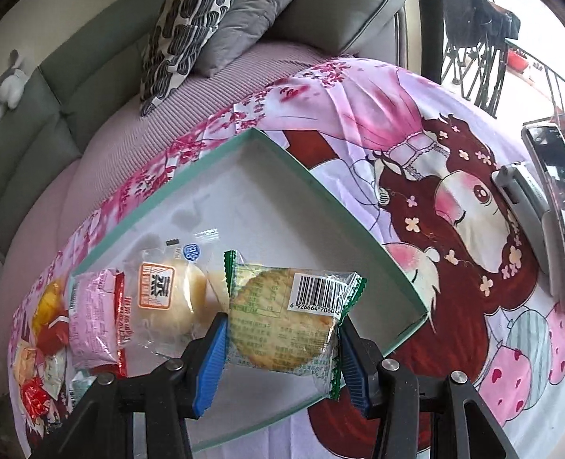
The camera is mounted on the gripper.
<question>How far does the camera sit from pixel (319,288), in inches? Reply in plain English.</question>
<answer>Measured from the camera, pixel (319,288) is 4.2 inches away.</answer>
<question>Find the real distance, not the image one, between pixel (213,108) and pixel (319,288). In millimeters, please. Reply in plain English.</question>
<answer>From pixel (213,108) to pixel (319,288) it is 366 millimeters.</answer>
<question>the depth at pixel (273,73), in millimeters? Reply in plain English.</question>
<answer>Pixel (273,73) appears at a camera distance of 383 millimeters.</answer>
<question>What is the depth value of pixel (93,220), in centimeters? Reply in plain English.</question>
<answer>Pixel (93,220) has a depth from the camera of 31.6 centimeters.</answer>
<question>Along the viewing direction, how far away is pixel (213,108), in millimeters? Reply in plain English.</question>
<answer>In camera coordinates, pixel (213,108) has a depth of 359 millimeters.</answer>
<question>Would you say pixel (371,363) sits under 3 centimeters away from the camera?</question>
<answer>No</answer>
